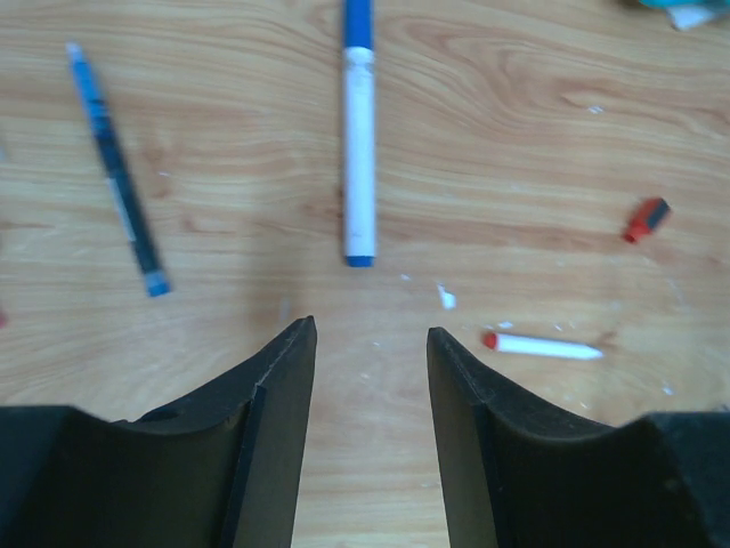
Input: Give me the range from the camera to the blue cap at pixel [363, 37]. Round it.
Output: Around 0.23 meters
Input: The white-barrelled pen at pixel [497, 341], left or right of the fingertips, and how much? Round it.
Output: 0.07 meters to the right
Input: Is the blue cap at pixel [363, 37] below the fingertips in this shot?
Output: No
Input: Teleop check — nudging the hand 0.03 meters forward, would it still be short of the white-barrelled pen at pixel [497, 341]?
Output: Yes
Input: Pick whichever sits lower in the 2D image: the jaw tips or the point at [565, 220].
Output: The jaw tips
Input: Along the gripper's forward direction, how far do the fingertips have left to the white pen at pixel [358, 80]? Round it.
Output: Around 0.14 meters
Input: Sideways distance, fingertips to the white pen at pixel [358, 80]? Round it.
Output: 0.01 meters to the left
